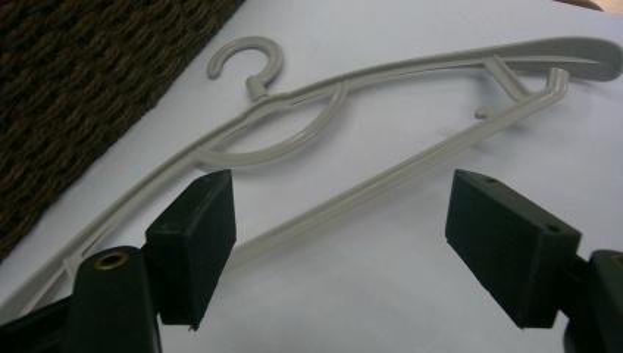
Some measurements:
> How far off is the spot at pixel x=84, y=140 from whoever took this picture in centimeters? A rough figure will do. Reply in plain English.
Relative to the camera, the spot at pixel x=84, y=140 sits at a depth of 23 cm.
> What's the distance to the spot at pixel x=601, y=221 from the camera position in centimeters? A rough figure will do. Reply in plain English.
From the lens, the spot at pixel x=601, y=221 is about 18 cm away.
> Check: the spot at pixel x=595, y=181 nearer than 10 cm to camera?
No.
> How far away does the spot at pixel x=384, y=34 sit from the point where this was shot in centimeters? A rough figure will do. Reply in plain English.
The spot at pixel x=384, y=34 has a depth from the camera of 26 cm.
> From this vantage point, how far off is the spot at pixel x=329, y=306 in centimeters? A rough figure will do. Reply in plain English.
The distance from the camera to the spot at pixel x=329, y=306 is 18 cm.
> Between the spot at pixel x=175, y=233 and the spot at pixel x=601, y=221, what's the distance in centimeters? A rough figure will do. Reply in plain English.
Going straight from the spot at pixel x=175, y=233 to the spot at pixel x=601, y=221 covers 22 cm.
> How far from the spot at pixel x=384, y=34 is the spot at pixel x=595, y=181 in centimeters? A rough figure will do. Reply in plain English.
Measured in 3D, the distance from the spot at pixel x=595, y=181 to the spot at pixel x=384, y=34 is 18 cm.
